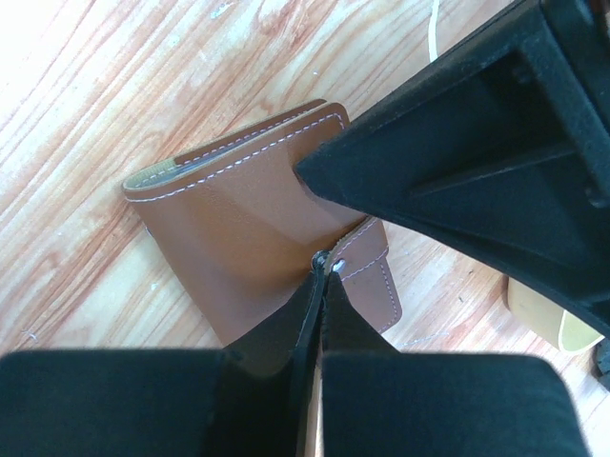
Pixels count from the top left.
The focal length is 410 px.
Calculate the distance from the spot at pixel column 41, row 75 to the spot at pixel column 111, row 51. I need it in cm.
~1.9 centimetres.
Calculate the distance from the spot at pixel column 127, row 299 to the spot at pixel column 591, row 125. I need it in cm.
~14.7 centimetres.
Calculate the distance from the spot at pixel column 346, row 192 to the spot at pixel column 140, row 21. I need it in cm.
~7.6 centimetres.
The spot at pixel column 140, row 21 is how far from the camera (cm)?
~11.9 centimetres.
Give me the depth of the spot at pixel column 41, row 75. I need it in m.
~0.115 metres.
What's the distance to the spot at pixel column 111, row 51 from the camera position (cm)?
~11.9 centimetres.
